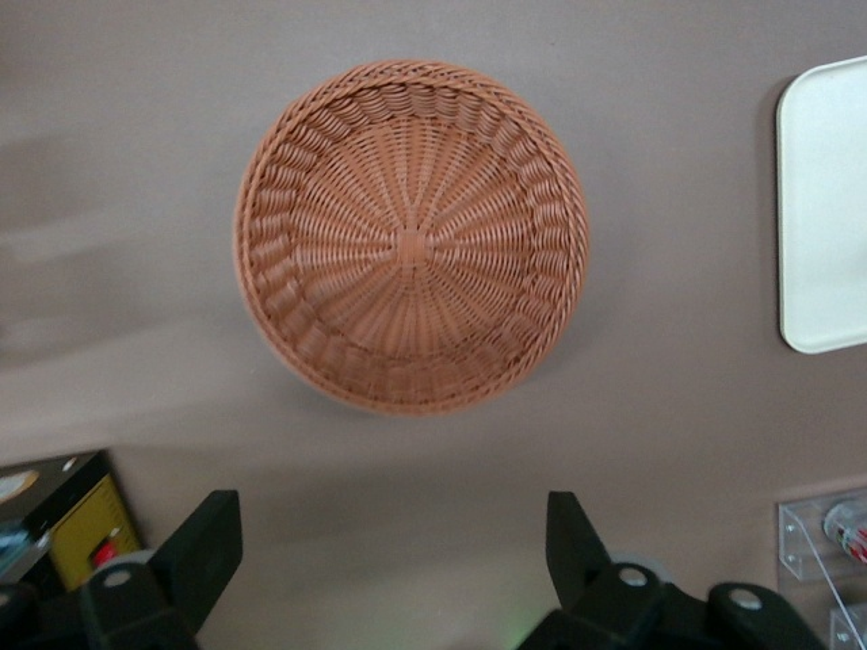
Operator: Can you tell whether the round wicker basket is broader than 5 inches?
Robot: Yes
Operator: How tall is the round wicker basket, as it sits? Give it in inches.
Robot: 2 inches
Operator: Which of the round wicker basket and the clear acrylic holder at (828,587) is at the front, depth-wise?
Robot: The round wicker basket
